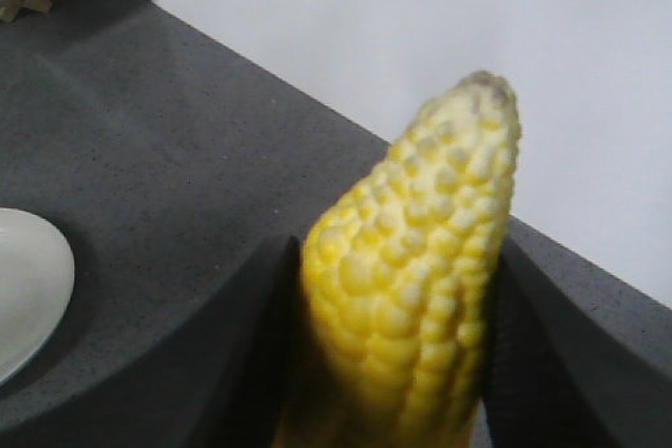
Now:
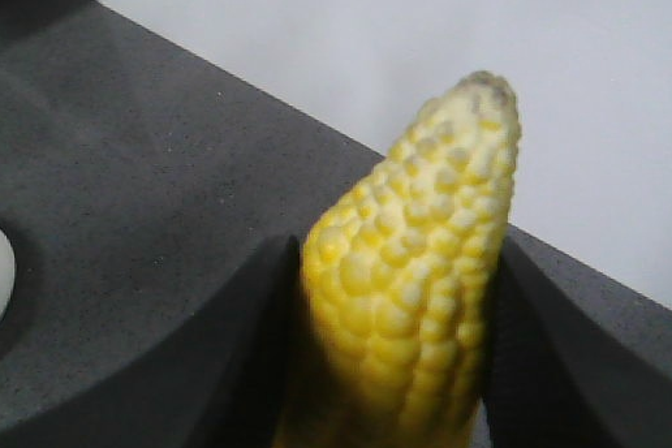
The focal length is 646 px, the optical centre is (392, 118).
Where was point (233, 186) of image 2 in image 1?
[288, 197]
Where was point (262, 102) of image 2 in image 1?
[316, 111]
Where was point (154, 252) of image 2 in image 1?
[209, 260]
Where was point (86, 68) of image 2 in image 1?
[144, 70]
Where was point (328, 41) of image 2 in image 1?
[390, 54]
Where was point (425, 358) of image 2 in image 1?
moved
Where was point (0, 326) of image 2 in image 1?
[58, 329]
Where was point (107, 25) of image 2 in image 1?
[164, 28]
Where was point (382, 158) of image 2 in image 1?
hidden
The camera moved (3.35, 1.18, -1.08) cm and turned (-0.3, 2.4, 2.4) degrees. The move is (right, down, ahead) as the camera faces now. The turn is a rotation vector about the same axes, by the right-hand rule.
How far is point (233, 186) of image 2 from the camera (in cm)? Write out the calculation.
Match in image 1: (288, 197)
Lens distortion: small
Corrected for the turn = (288, 197) rotated by (0.3, -2.4, -2.4) degrees = (263, 199)
Parallax in x = 263 - 233 = 30 px
Pixels from centre = 263 - 392 = -129 px
Depth = (focal length * move right - pixels from centre * move ahead) / parallax = (646 * 3.35 - (-129) * (-1.08)) / 30 = (2164.1 - 139.32) / 30 = 2024.78 / 30 = 67.5 cm
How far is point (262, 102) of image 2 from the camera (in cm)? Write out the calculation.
Match in image 1: (316, 111)
Lens distortion: small
Corrected for the turn = (316, 111) rotated by (0.3, -2.4, -2.4) degrees = (288, 111)
Parallax in x = 288 - 262 = 26 px
Pixels from centre = 288 - 392 = -104 px
Depth = (focal length * move right - pixels from centre * move ahead) / parallax = (646 * 3.35 - (-104) * (-1.08)) / 26 = (2164.1 - 112.32) / 26 = 2051.78 / 26 = 78.9 cm
